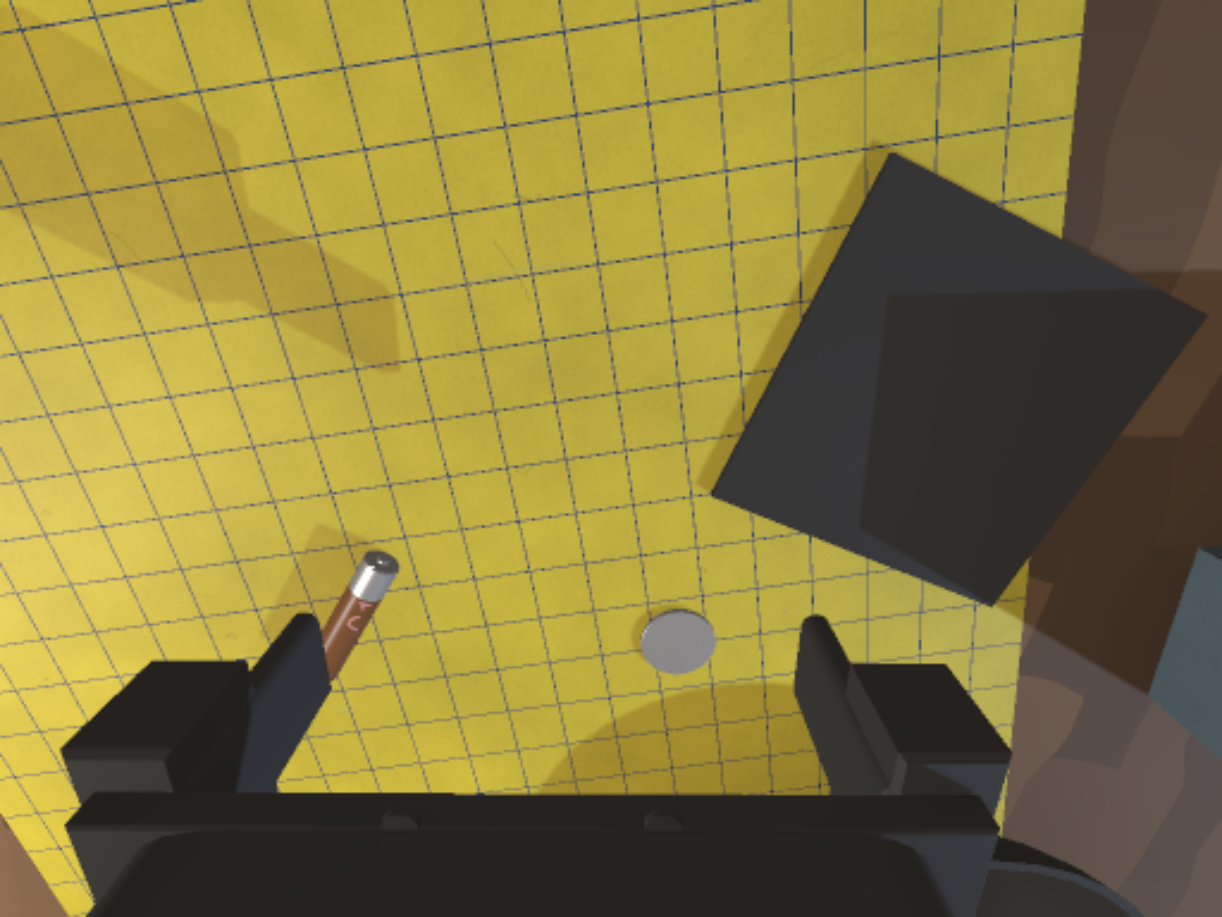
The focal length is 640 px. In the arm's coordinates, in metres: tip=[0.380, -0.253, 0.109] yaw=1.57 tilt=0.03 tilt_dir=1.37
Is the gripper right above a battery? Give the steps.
Battery: at (356, 607)
Going straight down, the gripper lands at: (571, 527)
Gap right in the image ≈ -0.060 m
Gap up in the image ≈ -0.019 m
Image right, in the arm's axes = (cos(yaw), sin(yaw)) = (cos(1.57), sin(1.57)) = (0.001, 1.000)
Image up, in the arm's axes = (-sin(yaw), cos(yaw)) = (-1.000, 0.001)
Move = gap right × image right + gap up × image up = -0.060 × (0.001, 1.000) + (-0.019) × (-1.000, 0.001) = (0.019, -0.060) m
Target = tip + move = (0.380, -0.253) + (0.019, -0.060) = (0.399, -0.313) m
Length of the move = √(0.019² + (-0.060)²) = 0.063 m
Lined up (within 0.02 m)? 0.063 ≥ 0.02, so no
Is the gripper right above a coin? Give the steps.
Coin: at (679, 641)
Going straight down, the gripper lands at: (571, 527)
Gap right in the image ≈ 0.032 m
Gap up in the image ≈ -0.038 m
Image right, in the arm's axes = (cos(yaw), sin(yaw)) = (cos(1.57), sin(1.57)) = (0.001, 1.000)
Image up, in the arm's axes = (-sin(yaw), cos(yaw)) = (-1.000, 0.001)
Move = gap right × image right + gap up × image up = 0.032 × (0.001, 1.000) + (-0.038) × (-1.000, 0.001) = (0.038, 0.032) m
Target = tip + move = (0.380, -0.253) + (0.038, 0.032) = (0.418, -0.221) m
Length of the move = √(0.038² + 0.032²) = 0.050 m
Lined up (within 0.02 m)? 0.050 ≥ 0.02, so no
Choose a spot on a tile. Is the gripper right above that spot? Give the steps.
Tile: at (951, 385)
Going straight down, the gripper lands at: (571, 527)
Gap right in the image ≈ 0.102 m
Gap up in the image ≈ 0.042 m
Image right, in the arm's axes = (cos(yaw), sin(yaw)) = (cos(1.57), sin(1.57)) = (0.001, 1.000)
Image up, in the arm's axes = (-sin(yaw), cos(yaw)) = (-1.000, 0.001)
Move = gap right × image right + gap up × image up = 0.102 × (0.001, 1.000) + 0.042 × (-1.000, 0.001) = (-0.042, 0.102) m
Target = tip + move = (0.380, -0.253) + (-0.042, 0.102) = (0.338, -0.151) m
Length of the move = √((-0.042)² + 0.102²) = 0.110 m
Lined up (within 0.02 m)? 0.110 ≥ 0.02, so no
